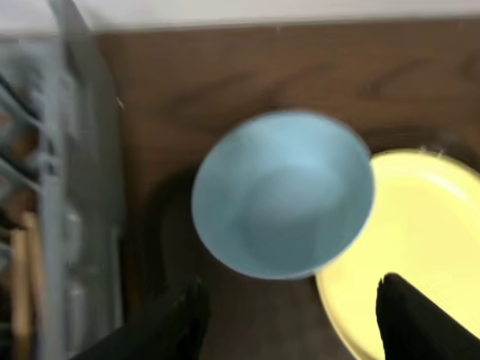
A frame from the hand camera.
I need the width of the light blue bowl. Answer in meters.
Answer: 0.12 m.
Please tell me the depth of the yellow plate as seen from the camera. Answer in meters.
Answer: 0.28 m.
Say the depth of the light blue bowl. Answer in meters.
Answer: 0.27 m.
